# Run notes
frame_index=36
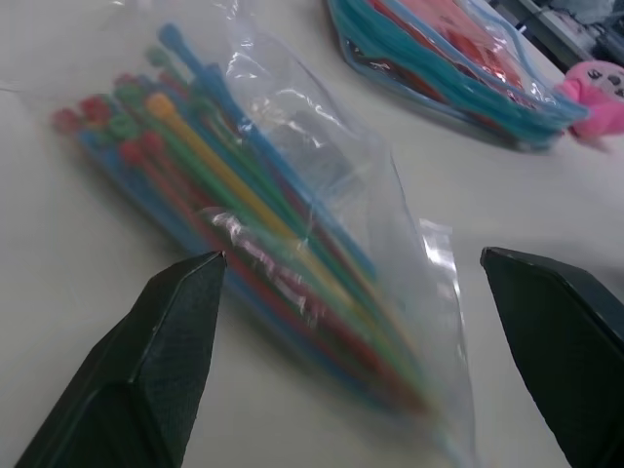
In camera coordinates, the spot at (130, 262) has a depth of 11.0 cm.
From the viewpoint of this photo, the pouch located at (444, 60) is 25.6 cm away.
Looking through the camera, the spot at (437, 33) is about 25.3 cm away.
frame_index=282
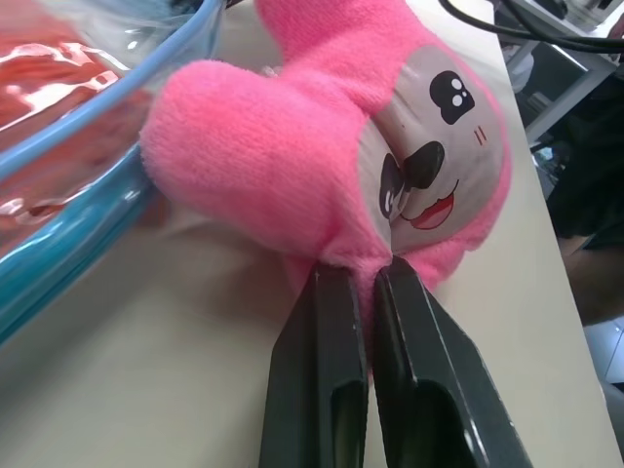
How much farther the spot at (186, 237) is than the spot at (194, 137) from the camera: 3.8 cm.
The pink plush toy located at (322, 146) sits 7.6 cm from the camera.
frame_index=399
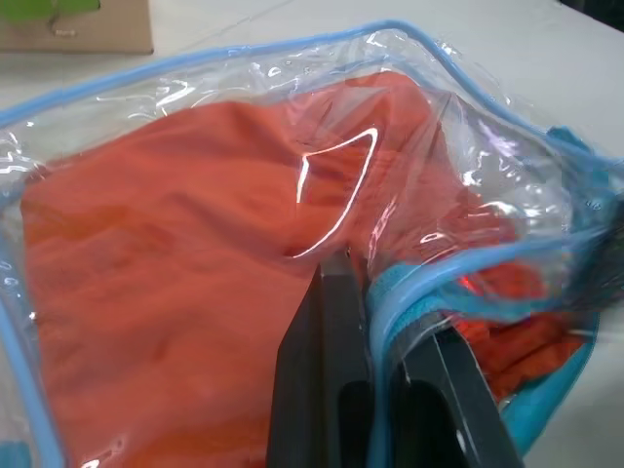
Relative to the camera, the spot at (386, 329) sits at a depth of 6.5 cm.
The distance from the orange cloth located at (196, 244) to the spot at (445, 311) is 7.1 cm.
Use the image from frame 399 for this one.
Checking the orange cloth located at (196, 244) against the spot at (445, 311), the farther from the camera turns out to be the orange cloth located at (196, 244).
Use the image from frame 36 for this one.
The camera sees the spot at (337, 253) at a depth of 12.9 cm.
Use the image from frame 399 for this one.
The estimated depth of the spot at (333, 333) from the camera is 6.3 cm.
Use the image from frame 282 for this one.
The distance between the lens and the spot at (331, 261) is 8.0 cm.
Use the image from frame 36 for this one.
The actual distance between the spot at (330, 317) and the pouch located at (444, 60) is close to 21.6 cm.
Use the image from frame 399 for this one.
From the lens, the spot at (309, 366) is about 6.2 cm away.
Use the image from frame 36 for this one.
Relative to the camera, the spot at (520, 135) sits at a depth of 29.5 cm.
